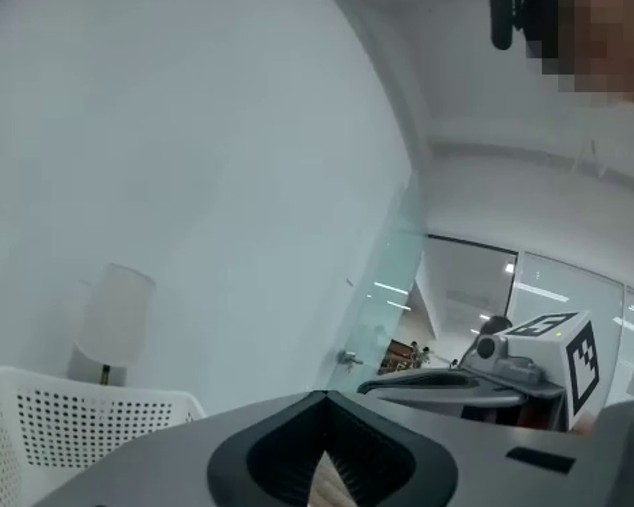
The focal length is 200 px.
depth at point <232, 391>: 65.2 cm
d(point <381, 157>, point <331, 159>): 46.9 cm
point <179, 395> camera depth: 29.0 cm
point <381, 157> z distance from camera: 119.4 cm
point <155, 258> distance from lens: 47.6 cm
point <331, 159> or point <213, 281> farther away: point <331, 159>
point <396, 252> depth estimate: 146.9 cm
